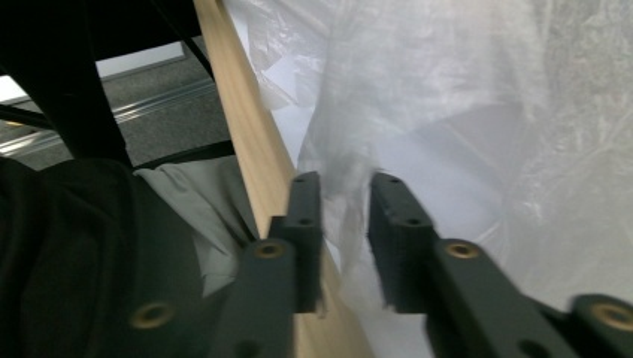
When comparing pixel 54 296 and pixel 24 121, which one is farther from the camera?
pixel 24 121

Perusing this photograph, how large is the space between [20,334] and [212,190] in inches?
6.60

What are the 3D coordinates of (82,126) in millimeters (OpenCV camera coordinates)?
(-292, -66, 403)

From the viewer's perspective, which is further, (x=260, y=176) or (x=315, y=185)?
(x=260, y=176)

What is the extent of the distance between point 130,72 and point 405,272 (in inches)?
66.42

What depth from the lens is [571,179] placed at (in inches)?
7.78

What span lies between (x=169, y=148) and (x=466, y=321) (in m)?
1.25

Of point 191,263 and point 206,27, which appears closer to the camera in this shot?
point 191,263

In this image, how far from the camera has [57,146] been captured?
1263mm

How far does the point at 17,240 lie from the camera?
0.18 metres

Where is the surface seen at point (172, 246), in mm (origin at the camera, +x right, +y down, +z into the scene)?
(-108, 51, 243)

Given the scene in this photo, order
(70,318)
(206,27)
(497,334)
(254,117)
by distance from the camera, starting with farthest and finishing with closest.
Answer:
(206,27) > (254,117) > (70,318) > (497,334)

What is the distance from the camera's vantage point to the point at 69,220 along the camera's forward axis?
219 millimetres

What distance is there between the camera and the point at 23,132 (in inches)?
49.36

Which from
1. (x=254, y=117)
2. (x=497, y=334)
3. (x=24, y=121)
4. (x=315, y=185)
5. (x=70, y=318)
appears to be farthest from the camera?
(x=24, y=121)

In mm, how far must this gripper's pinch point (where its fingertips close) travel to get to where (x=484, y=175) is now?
128

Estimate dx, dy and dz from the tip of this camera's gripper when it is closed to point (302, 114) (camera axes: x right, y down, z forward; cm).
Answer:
(-1.8, -4.9, 10.3)

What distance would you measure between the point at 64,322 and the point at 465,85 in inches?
11.11

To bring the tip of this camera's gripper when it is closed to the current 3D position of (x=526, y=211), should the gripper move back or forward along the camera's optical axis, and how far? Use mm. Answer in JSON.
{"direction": "forward", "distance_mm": 76}

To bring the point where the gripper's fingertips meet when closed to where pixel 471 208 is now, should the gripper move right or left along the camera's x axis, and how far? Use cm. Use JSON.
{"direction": "right", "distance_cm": 8.2}

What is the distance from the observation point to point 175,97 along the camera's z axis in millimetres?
1331

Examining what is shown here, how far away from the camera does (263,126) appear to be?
221 mm

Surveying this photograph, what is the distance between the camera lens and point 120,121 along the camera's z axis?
1274 mm

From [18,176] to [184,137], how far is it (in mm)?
1028

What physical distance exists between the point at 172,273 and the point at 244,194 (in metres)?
0.10

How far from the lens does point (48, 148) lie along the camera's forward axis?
4.112 ft

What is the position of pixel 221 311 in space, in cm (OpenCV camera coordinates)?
(-1.6, 2.3, 5.6)
